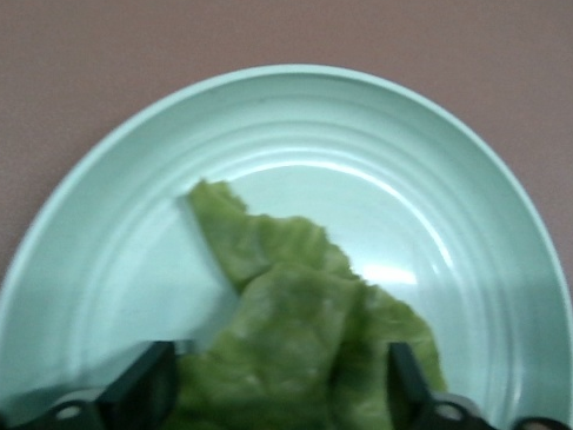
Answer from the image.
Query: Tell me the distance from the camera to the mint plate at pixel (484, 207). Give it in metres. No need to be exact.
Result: Roughly 0.19 metres
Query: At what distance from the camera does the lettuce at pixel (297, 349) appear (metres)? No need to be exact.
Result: Roughly 0.14 metres
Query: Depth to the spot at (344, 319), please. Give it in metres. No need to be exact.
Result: Roughly 0.15 metres
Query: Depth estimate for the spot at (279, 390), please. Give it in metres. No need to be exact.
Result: Roughly 0.14 metres
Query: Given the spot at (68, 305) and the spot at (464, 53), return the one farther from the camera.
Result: The spot at (464, 53)
